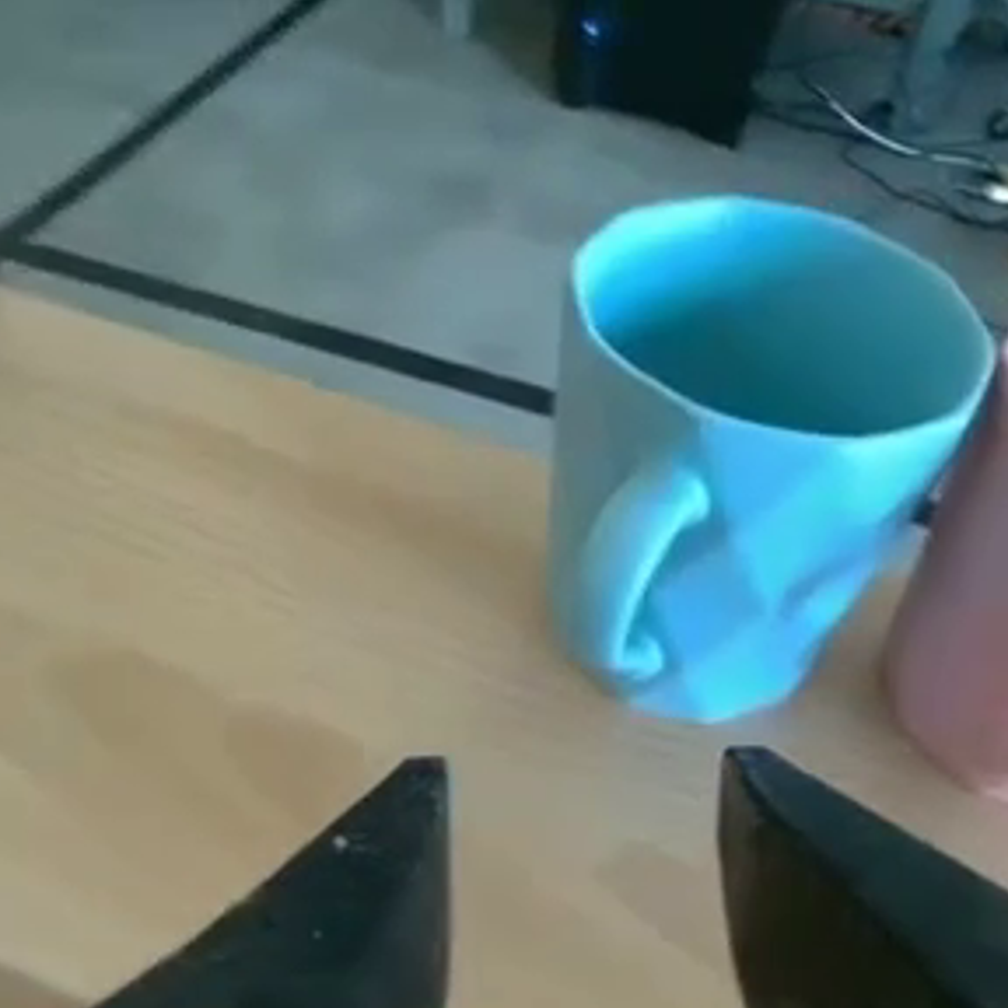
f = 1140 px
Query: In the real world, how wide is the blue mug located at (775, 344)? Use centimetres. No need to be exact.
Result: Best guess: 8 centimetres.
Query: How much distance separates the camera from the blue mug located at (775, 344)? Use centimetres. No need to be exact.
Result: Depth: 28 centimetres.
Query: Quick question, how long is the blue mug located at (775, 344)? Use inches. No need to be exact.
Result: 5 inches or so.
